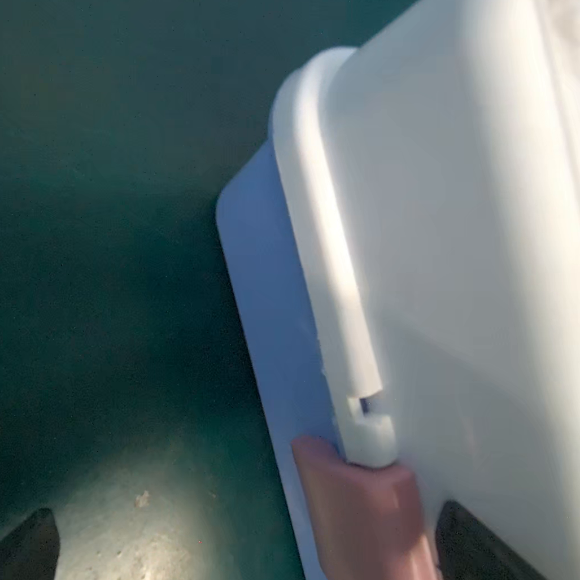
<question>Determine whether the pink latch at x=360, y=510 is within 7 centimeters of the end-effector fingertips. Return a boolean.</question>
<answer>True</answer>
